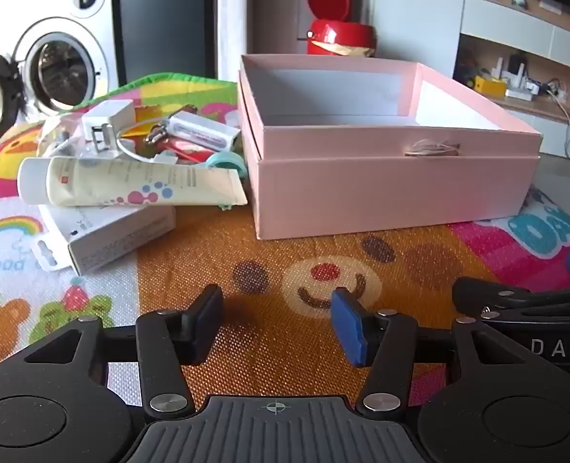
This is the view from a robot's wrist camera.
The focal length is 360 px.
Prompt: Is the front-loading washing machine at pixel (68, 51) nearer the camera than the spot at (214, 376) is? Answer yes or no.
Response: No

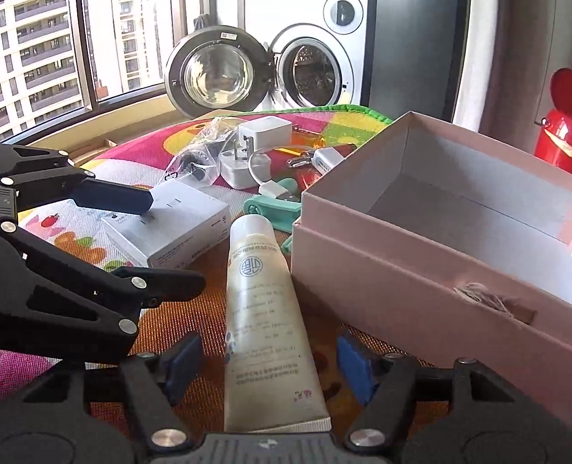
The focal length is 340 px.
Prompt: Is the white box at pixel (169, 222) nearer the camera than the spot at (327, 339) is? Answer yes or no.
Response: No

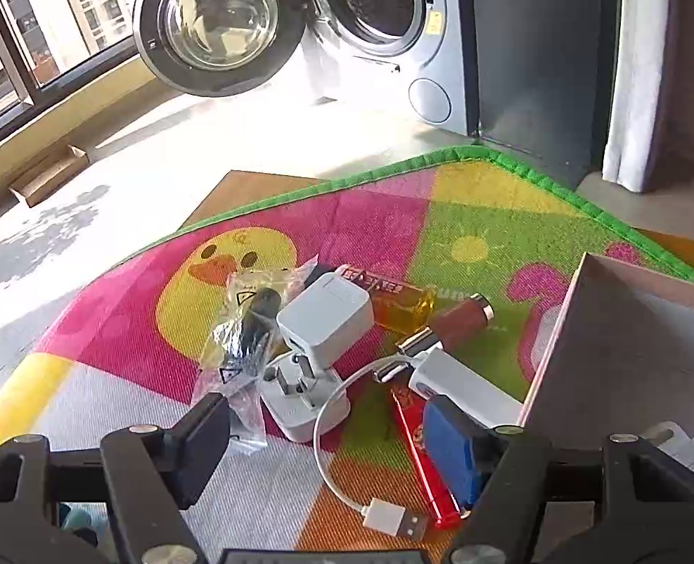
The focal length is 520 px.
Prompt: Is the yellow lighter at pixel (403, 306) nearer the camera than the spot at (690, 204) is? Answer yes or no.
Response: Yes

